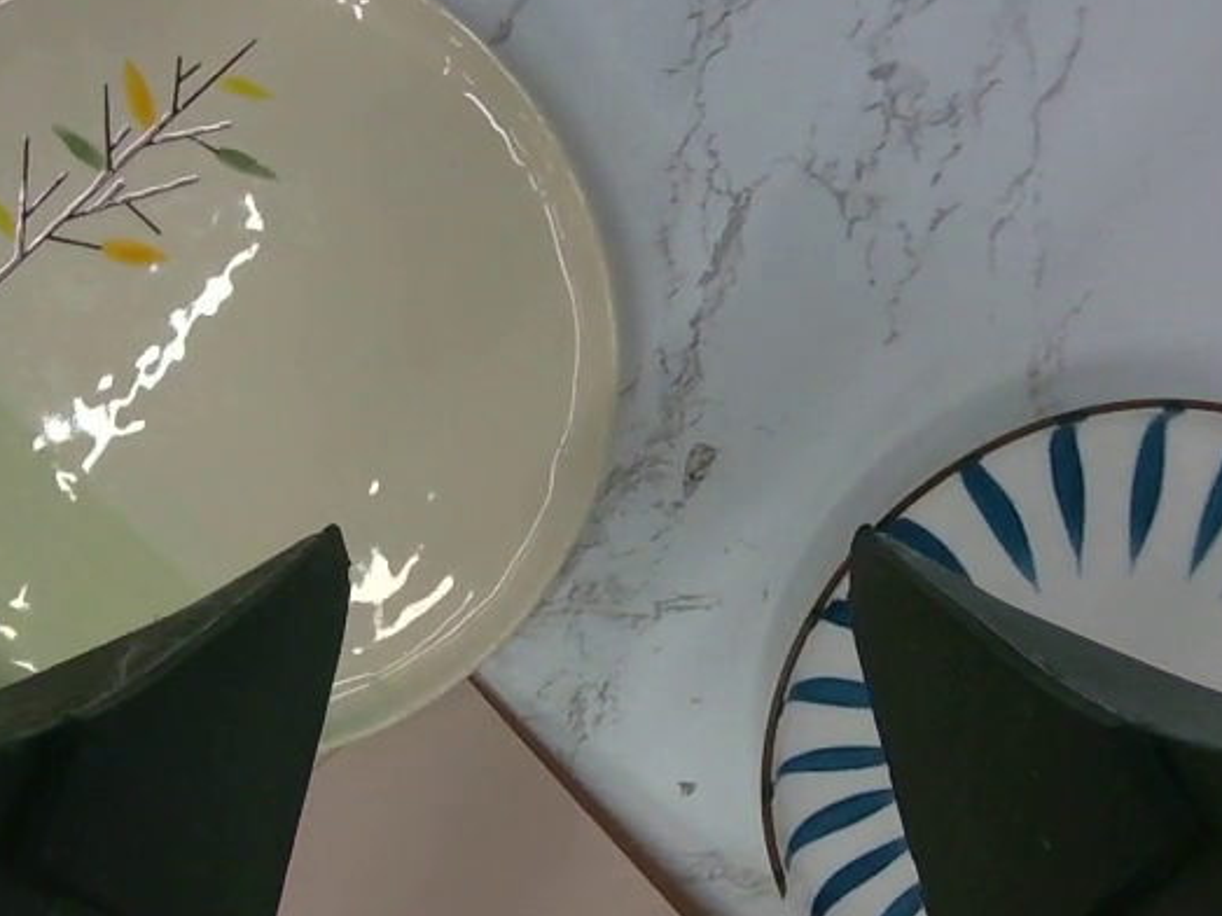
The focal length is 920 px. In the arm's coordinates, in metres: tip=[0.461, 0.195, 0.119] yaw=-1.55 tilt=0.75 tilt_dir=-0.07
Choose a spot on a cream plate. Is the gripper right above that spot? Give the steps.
Cream plate: at (234, 272)
Where the gripper would land: (566, 465)
Gap right in the image ≈ -0.083 m
Gap up in the image ≈ 0.051 m
Image right, in the arm's axes = (cos(yaw), sin(yaw)) = (cos(-1.55), sin(-1.55)) = (0.021, -1.000)
Image up, in the arm's axes = (-sin(yaw), cos(yaw)) = (1.000, 0.021)
Move = gap right · image right + gap up · image up = -0.083 · (0.021, -1.000) + 0.051 · (1.000, 0.021) = (0.049, 0.084) m
New position = tip + move = (0.461, 0.195) + (0.049, 0.084) = (0.510, 0.279) m
Length of the move = √(0.049² + 0.084²) = 0.097 m
Lined up (within 0.02 m)? 0.097 ≥ 0.02, so no
